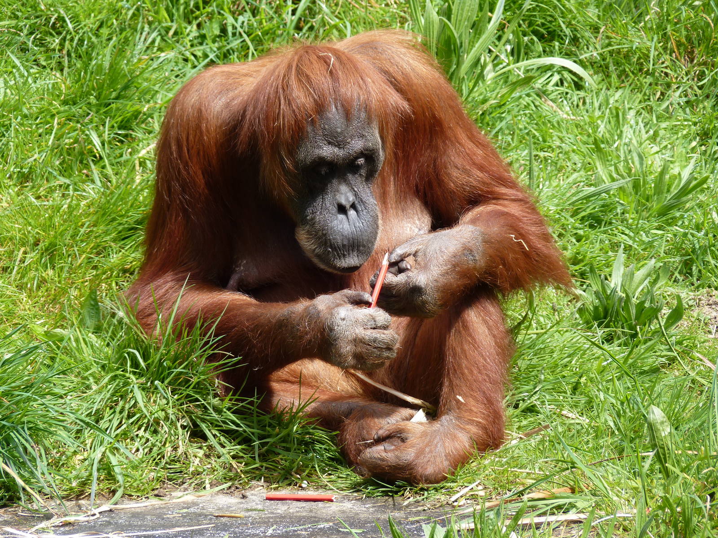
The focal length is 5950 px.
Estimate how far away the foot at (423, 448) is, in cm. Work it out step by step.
Edges: (359, 456), (475, 448)
Real size ~ 15.6 cm
Size in pixels = sqrt((475 - 359)**2 + (456 - 448)**2) = 116 px
Depth = focal length * real size / size in pixels = 5950 * 15.6 / 116 = 800.2 cm
